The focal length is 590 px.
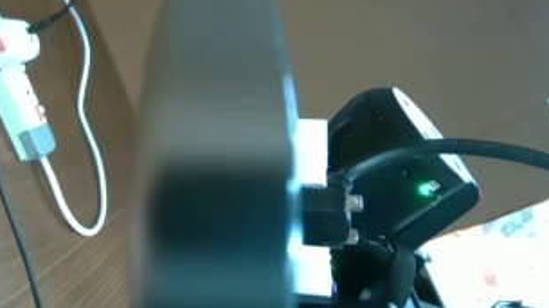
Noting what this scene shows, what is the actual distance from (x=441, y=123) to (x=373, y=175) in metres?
0.763

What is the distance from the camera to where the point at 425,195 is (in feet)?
0.906

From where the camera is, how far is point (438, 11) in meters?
0.963

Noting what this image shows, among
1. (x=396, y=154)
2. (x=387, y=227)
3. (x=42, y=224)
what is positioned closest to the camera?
(x=396, y=154)

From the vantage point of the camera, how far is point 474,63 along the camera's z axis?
0.974 m

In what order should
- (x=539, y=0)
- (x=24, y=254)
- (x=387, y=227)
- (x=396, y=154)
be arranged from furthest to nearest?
(x=539, y=0) > (x=24, y=254) > (x=387, y=227) > (x=396, y=154)

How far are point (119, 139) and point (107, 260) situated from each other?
0.243 metres

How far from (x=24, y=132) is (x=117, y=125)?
0.330 meters

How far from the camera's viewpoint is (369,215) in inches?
10.95

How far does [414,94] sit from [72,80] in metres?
0.548

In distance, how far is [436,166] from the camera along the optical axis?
26.8 cm

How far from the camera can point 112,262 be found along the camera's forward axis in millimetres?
735

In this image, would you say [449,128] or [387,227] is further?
[449,128]

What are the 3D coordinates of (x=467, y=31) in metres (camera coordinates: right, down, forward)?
(0.309, -0.200, 0.966)

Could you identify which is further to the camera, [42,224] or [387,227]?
[42,224]

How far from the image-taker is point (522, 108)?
0.983 meters

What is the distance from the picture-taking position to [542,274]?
2.641 meters

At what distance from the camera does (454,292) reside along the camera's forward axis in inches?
14.72

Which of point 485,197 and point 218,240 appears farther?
point 485,197

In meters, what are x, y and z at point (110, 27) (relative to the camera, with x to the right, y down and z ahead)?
(-0.296, -0.227, 1.016)

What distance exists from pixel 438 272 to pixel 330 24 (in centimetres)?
67.1

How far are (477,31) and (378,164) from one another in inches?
30.95

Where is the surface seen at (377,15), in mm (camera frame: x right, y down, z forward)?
(168, -230, 971)
